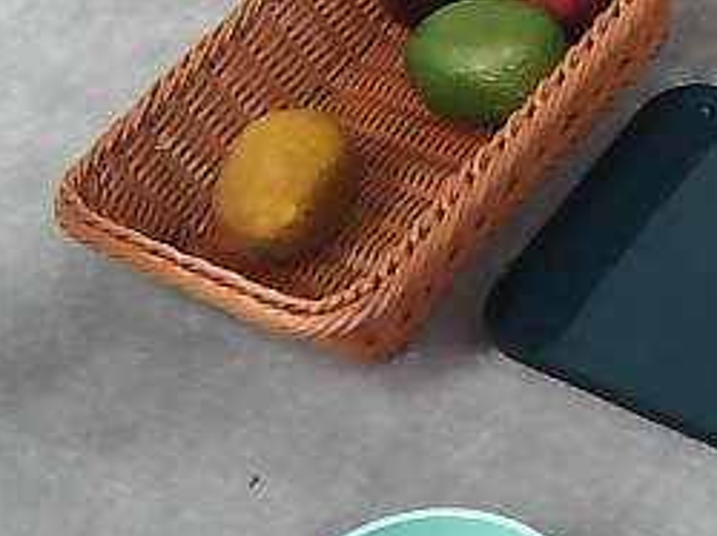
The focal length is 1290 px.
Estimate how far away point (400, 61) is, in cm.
64.3
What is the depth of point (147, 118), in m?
0.591
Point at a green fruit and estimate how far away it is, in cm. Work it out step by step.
Location: (480, 55)
Opposite edges: (429, 105), (530, 3)
Size in pixels = sqrt((530 - 429)^2 + (105 - 3)^2) = 144 px
True size: about 6.2 cm
Distance = focal length * true size / size in pixels = 1290 * 6.2 / 144 = 55.5 cm
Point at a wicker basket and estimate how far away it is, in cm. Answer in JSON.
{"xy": [314, 41], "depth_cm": 63.5}
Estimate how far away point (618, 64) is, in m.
0.567
